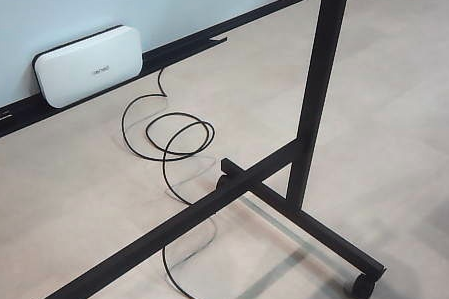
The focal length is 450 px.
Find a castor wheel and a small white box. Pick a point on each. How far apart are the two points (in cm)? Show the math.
Castor wheel: at (363, 287), depth ~ 106.4 cm
Small white box: at (74, 70), depth ~ 49.9 cm
Offset across the image ~ 64.4 cm
Depth offset = 106.4 - 49.9 = 56.5 cm
Distance = sqrt(offset across the image**2 + depth offset**2) = sqrt(64.4**2 + 56.5**2) = 85.7 cm
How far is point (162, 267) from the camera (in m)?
1.182
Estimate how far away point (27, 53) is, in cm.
48.3
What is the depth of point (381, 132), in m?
1.556
